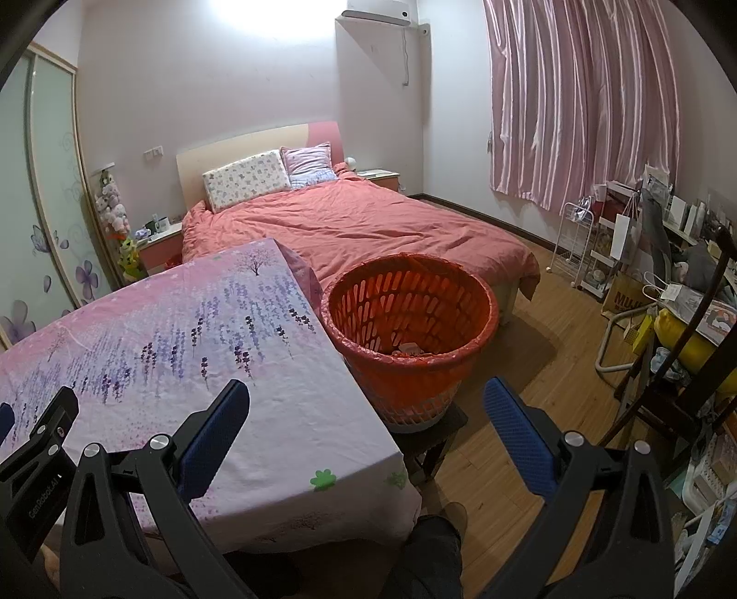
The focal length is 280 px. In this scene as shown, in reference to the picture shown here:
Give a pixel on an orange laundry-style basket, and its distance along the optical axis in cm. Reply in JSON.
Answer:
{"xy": [409, 314], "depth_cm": 57.9}

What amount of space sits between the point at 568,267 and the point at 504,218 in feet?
2.899

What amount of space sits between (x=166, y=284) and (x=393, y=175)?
2.385 meters

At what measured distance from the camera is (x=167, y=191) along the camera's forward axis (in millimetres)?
1771

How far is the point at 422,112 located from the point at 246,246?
2999mm

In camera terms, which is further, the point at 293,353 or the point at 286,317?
the point at 286,317

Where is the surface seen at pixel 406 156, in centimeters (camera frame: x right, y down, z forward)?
(41.1, -158.6, 285.0)

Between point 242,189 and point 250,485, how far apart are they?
2.135 meters

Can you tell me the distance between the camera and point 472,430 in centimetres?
90.1

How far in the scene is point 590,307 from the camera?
4.649 feet

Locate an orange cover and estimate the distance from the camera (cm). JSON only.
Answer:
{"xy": [368, 221], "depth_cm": 141.2}

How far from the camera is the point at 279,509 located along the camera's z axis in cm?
18.4

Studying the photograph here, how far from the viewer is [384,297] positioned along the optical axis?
0.557 meters

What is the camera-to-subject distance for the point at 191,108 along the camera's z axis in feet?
5.051

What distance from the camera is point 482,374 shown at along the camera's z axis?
111.1 cm

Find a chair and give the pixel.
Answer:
(680, 347)

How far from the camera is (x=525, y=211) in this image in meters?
2.187

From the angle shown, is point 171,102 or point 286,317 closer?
point 286,317

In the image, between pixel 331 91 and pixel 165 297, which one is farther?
pixel 331 91

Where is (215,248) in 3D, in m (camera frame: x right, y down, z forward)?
(-0.773, -0.257, 1.268)
